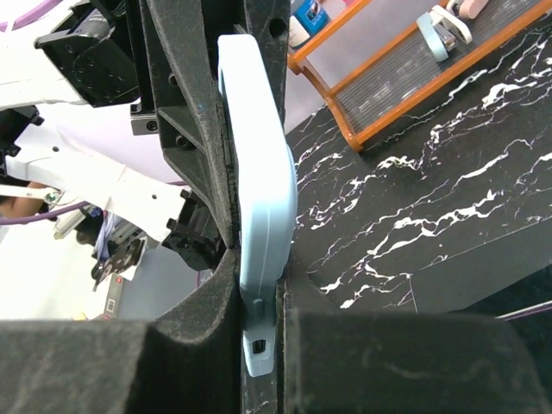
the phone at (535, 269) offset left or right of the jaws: Right 21.7 cm.
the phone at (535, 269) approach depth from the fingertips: 7.6 cm.
